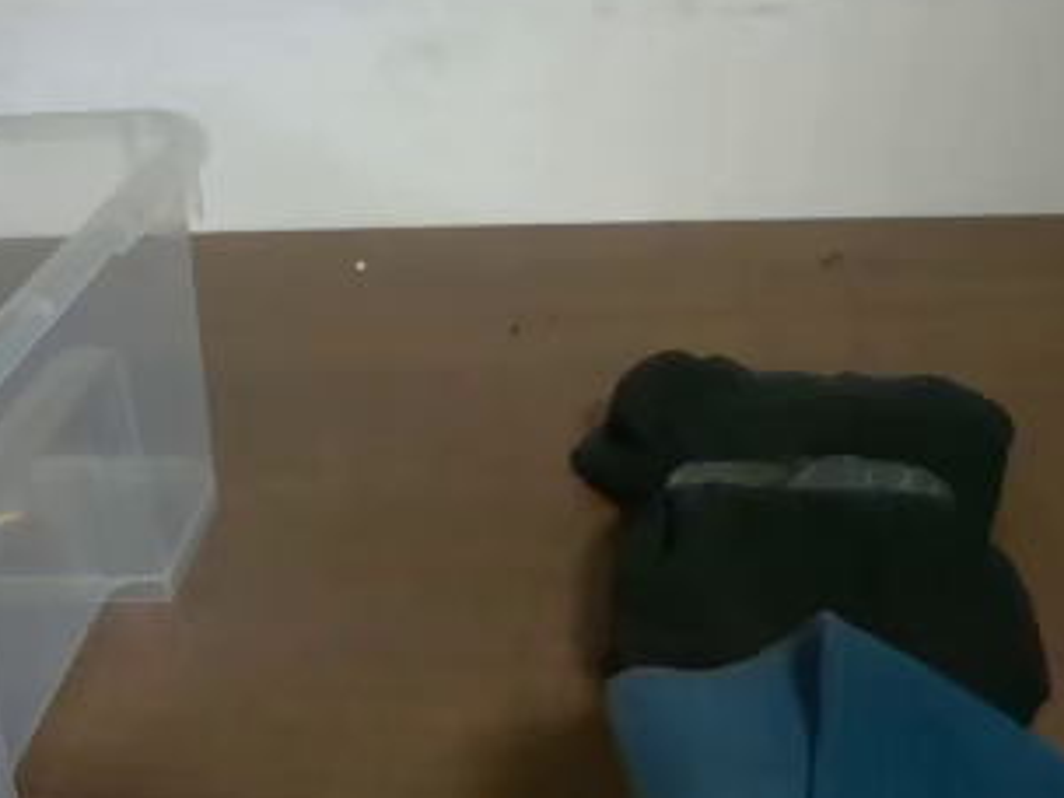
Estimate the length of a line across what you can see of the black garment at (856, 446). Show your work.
Actual size ≈ 13.9 cm
Opposite edges: (603, 424), (1007, 460)
Apparent size = √((1007 - 603)² + (460 - 424)²) = 406 px
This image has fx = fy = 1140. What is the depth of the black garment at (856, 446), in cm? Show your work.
Depth = focal length · actual size / apparent size = 1140 · 13.9 / 406 = 39.0 cm
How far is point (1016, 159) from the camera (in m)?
0.60
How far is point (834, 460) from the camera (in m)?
0.37
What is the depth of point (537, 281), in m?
0.57
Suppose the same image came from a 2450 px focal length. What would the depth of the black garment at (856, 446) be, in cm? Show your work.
Depth = focal length · actual size / apparent size = 2450 · 13.9 / 406 = 83.9 cm
